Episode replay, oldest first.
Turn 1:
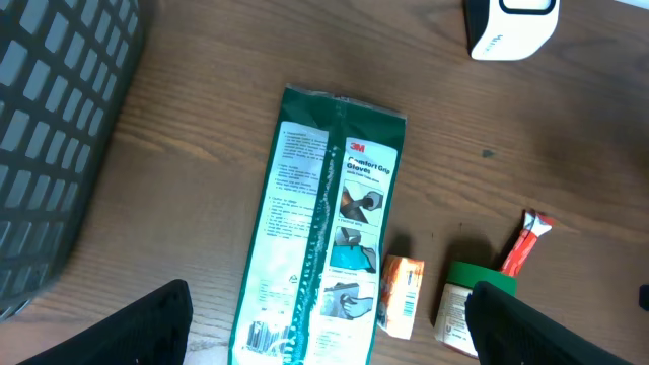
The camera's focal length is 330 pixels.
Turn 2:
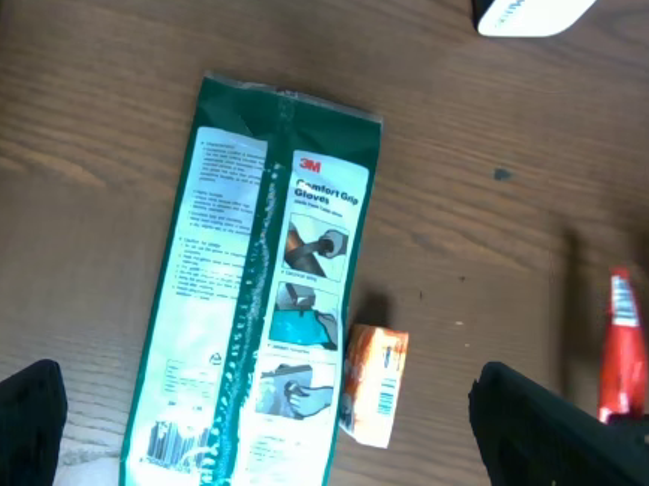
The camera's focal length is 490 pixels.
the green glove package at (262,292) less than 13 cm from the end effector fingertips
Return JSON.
{"value": false}

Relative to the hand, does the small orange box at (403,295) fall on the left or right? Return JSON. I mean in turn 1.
{"value": "right"}

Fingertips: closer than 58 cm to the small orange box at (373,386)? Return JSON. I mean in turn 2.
{"value": true}

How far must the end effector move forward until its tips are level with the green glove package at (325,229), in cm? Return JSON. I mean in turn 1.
{"value_cm": 19.8}

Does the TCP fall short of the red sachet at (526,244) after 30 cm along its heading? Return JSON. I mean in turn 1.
{"value": false}

